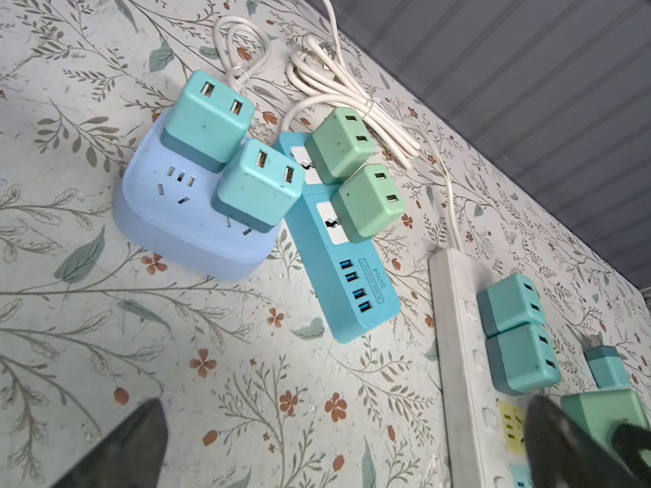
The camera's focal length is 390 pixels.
Prompt: How wide is the pale blue socket block seen at [511, 307] from the gripper's point of view in cm?
Response: 5.0 cm

Prompt: Jaw opening for the green plug seen at [369, 202] in cm?
Response: 5.0 cm

Prompt: Which sits in front relative to the camera, the pale blue socket block seen at [511, 307] or the blue power strip seen at [346, 272]?
Response: The blue power strip

